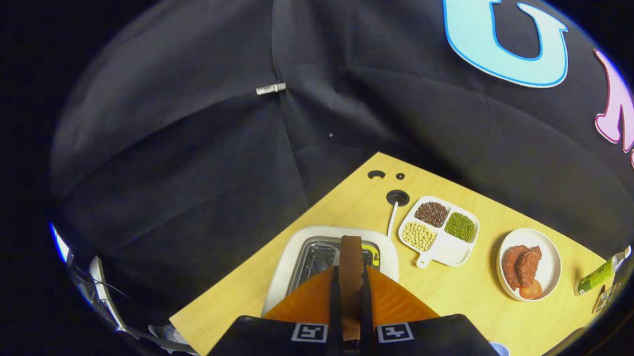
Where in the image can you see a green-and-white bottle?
[598,277]

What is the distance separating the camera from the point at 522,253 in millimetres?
230

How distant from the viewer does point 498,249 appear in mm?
284

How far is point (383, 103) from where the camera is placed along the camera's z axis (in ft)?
1.791

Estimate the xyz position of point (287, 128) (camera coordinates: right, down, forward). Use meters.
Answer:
(-0.122, -0.226, 0.804)

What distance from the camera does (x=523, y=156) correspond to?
30.3 cm

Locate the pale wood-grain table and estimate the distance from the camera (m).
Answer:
(462, 289), 0.247 m

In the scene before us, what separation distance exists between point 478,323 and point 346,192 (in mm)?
445

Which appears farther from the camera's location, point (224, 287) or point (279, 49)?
point (279, 49)

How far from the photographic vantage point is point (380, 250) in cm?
19.4

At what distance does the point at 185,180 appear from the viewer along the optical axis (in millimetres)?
593

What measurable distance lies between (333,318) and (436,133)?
1.808ft

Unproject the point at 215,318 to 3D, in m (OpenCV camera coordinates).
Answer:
(-0.211, 0.291, 0.266)

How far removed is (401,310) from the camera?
73 millimetres

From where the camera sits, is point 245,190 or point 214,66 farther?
point 245,190

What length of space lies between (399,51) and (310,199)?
0.749 metres

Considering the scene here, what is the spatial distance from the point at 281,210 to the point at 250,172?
0.239 meters

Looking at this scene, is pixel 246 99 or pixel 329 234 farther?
pixel 246 99

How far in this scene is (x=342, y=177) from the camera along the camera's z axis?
2.701 feet
